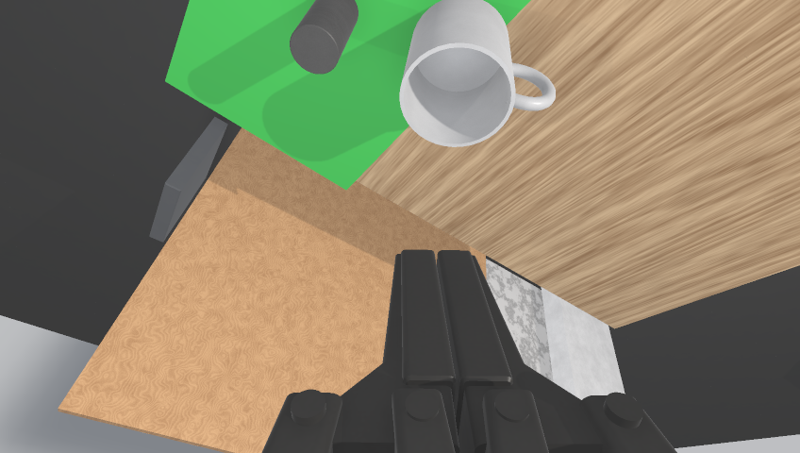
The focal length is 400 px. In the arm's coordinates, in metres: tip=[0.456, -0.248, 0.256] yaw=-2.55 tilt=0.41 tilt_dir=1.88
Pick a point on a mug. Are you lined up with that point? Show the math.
Mug: at (464, 78)
Where the gripper would land: above the image
Gap right in the image ~ 0.017 m
Gap up in the image ~ -0.095 m
Image right, in the arm's axes = (cos(yaw), sin(yaw)) = (cos(-2.55), sin(-2.55)) = (-0.830, -0.558)
Image up, in the arm's axes = (-sin(yaw), cos(yaw)) = (0.558, -0.830)
Move = gap right * image right + gap up * image up = 0.017 * (-0.830, -0.558) + (-0.095) * (0.558, -0.830) = (-0.067, 0.069) m
Target = tip + move = (0.456, -0.248) + (-0.067, 0.069) = (0.389, -0.179) m
Length of the move = sqrt((-0.067)**2 + 0.069**2) = 0.096 m
Lined up (within 0.02 m)? 0.096 >= 0.02, so no
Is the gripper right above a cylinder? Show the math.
Cylinder: at (324, 34)
Where the gripper would land: above the image
Gap right in the image ~ -0.086 m
Gap up in the image ~ -0.034 m
Image right, in the arm's axes = (cos(yaw), sin(yaw)) = (cos(-2.55), sin(-2.55)) = (-0.830, -0.558)
Image up, in the arm's axes = (-sin(yaw), cos(yaw)) = (0.558, -0.830)
Move = gap right * image right + gap up * image up = -0.086 * (-0.830, -0.558) + (-0.034) * (0.558, -0.830) = (0.052, 0.076) m
Target = tip + move = (0.456, -0.248) + (0.052, 0.076) = (0.508, -0.172) m
Length of the move = sqrt(0.052**2 + 0.076**2) = 0.092 m
Lined up (within 0.02 m)? 0.092 >= 0.02, so no
